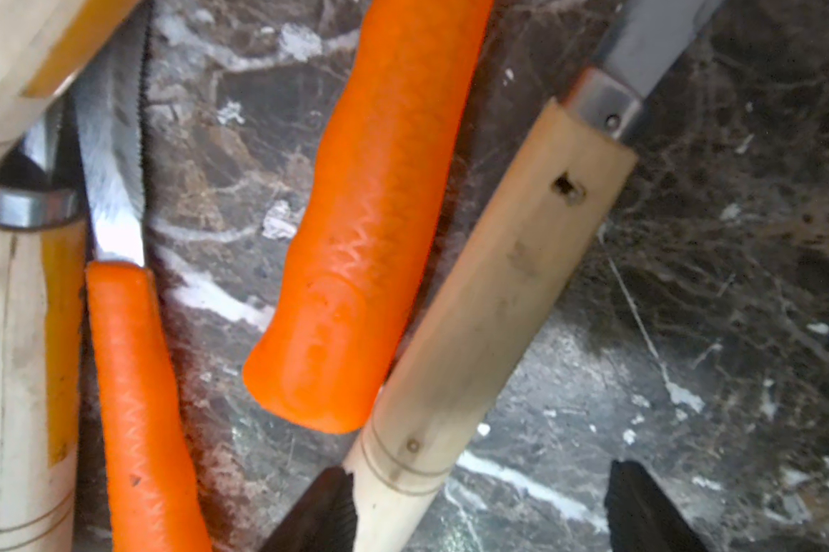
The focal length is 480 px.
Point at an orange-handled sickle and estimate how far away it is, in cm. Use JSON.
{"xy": [319, 360], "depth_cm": 10.6}
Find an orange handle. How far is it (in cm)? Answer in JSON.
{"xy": [162, 545], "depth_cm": 13.4}
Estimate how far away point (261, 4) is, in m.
0.103
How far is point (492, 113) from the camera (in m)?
0.105
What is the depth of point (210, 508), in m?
0.150
